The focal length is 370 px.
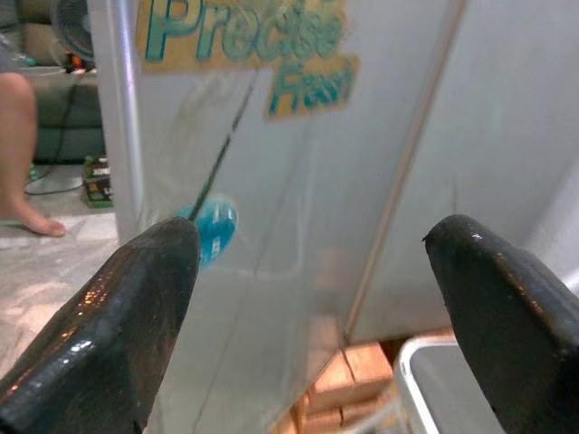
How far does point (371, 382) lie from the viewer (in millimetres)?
815

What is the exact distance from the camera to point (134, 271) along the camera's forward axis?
0.068 metres

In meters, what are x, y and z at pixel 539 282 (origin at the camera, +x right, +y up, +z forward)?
(0.045, -0.012, 0.066)

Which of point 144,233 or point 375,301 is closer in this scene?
point 144,233

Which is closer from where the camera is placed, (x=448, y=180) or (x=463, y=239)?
(x=463, y=239)

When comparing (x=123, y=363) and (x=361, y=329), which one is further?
(x=361, y=329)

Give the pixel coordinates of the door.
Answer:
(253, 181)

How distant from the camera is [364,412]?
84.4 cm

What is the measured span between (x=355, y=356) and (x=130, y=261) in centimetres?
86.6

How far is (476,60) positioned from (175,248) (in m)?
0.595

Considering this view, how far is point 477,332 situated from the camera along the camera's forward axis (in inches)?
3.09

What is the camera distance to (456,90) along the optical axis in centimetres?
55.9

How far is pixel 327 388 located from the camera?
2.591 ft

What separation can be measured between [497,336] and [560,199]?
36.54 inches

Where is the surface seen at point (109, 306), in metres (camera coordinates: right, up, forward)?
(-0.030, -0.016, 0.061)

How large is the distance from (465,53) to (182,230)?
57.1 cm

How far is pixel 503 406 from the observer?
0.236 ft

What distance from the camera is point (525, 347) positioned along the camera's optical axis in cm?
6.4
